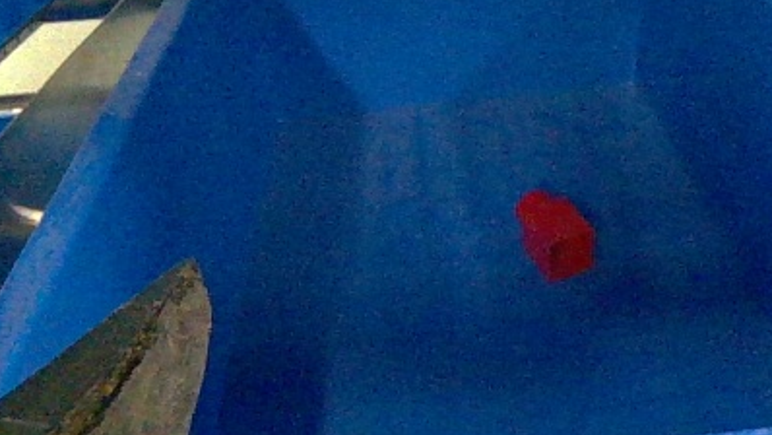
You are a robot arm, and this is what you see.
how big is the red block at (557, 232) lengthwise 0.062 m.
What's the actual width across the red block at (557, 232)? 0.044 m.
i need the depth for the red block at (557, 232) 0.478 m.
